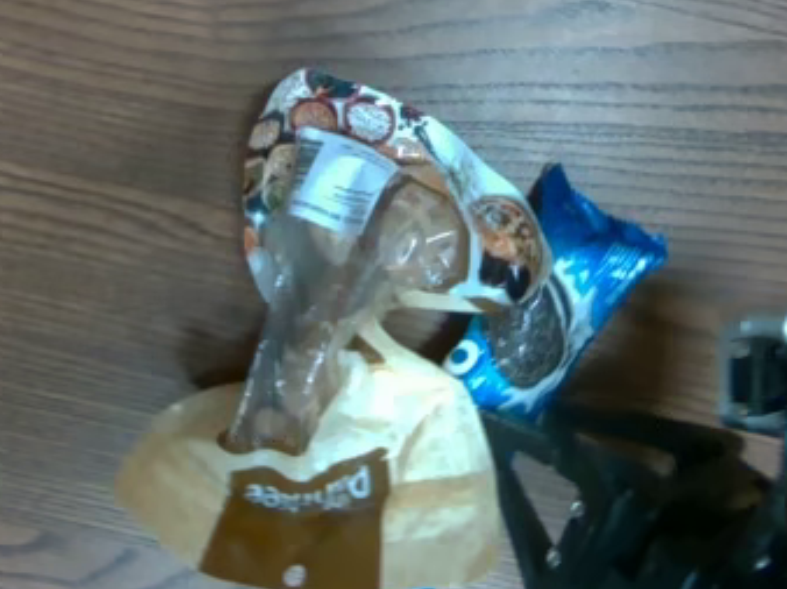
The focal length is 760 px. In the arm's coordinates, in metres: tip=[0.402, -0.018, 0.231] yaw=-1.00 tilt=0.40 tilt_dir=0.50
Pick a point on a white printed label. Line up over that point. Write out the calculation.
White printed label: pixel (341, 180)
Going straight down, the gripper lands at: (359, 245)
Error right in the image ≈ -0.007 m
Error up in the image ≈ 0.024 m
Image right, in the arm's axes = (cos(yaw), sin(yaw)) = (cos(-1.00), sin(-1.00)) = (0.540, -0.841)
Image up, in the arm's axes = (-sin(yaw), cos(yaw)) = (0.841, 0.540)
Move = error right * image right + error up * image up = -0.007 * (0.540, -0.841) + 0.024 * (0.841, 0.540) = (0.016, 0.019) m
New position = tip + move = (0.402, -0.018) + (0.016, 0.019) = (0.418, 0.001) m
Distance to move = sqrt(0.016^2 + 0.019^2) = 0.025 m
Lined up before the move (within 0.02 m)? 0.025 >= 0.02, so no
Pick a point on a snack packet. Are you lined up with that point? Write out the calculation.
Snack packet: pixel (306, 480)
Going straight down, the gripper lands at: (359, 245)
Error right in the image ≈ -0.020 m
Error up in the image ≈ -0.090 m
Image right, in the arm's axes = (cos(yaw), sin(yaw)) = (cos(-1.00), sin(-1.00)) = (0.540, -0.841)
Image up, in the arm's axes = (-sin(yaw), cos(yaw)) = (0.841, 0.540)
Move = error right * image right + error up * image up = -0.020 * (0.540, -0.841) + (-0.090) * (0.841, 0.540) = (-0.086, -0.032) m
New position = tip + move = (0.402, -0.018) + (-0.086, -0.032) = (0.316, -0.050) m
Distance to move = sqrt((-0.086)^2 + (-0.032)^2) = 0.092 m
Lined up (within 0.02 m)? 0.092 >= 0.02, so no
